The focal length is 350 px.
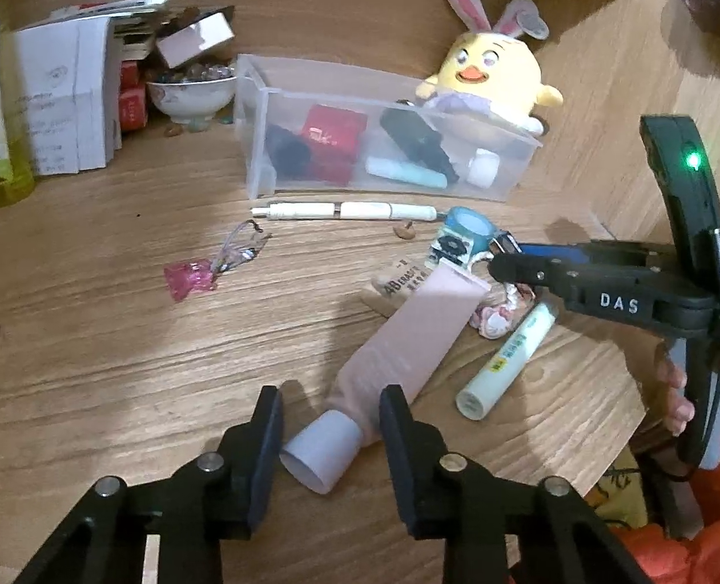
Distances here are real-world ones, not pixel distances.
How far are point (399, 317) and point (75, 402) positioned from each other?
0.144 meters

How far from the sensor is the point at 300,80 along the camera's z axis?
0.308 m

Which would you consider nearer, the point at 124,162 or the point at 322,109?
the point at 322,109

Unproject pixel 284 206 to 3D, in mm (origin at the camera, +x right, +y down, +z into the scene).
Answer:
(-46, -53, 209)

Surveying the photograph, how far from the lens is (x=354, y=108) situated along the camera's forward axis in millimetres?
202

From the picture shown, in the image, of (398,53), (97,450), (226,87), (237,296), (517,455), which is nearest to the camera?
(97,450)

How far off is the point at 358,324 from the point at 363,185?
0.131 m

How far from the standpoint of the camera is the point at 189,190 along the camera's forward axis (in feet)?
0.717

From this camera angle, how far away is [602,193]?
0.383 metres

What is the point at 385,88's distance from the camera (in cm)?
34.6

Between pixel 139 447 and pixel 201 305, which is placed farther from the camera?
pixel 201 305

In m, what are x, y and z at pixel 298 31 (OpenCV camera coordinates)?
(-0.068, -0.328, 0.346)

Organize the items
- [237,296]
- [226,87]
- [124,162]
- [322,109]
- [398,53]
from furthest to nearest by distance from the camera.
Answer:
[398,53] > [226,87] > [124,162] > [322,109] > [237,296]

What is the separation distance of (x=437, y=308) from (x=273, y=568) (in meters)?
0.129

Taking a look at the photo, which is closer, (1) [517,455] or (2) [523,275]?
(1) [517,455]

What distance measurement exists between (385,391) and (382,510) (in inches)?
1.76

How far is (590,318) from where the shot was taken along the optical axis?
224mm

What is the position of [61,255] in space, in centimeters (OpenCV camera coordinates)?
(-17.2, -2.4, 14.9)

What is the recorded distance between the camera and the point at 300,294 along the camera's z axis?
0.173 m

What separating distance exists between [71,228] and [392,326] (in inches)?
8.12

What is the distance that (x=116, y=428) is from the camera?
0.330 feet

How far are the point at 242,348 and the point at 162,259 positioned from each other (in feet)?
0.245

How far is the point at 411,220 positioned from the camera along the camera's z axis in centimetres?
25.0
